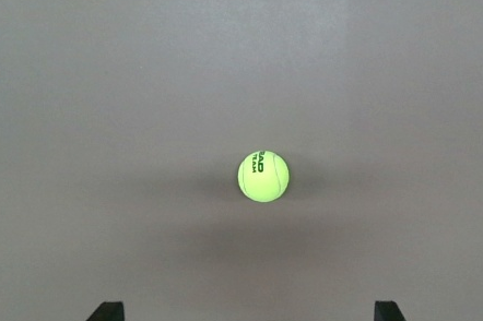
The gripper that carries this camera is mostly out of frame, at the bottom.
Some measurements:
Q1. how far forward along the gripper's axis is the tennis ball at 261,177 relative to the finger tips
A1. ~34.8 cm

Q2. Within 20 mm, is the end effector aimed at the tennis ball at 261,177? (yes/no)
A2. yes

